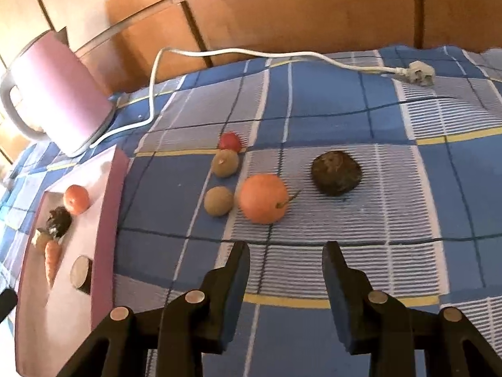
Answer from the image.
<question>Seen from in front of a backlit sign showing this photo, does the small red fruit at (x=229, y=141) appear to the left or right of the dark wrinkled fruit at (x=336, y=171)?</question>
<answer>Left.</answer>
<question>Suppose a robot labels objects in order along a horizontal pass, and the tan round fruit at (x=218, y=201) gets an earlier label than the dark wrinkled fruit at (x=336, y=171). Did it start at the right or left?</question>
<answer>Left.</answer>
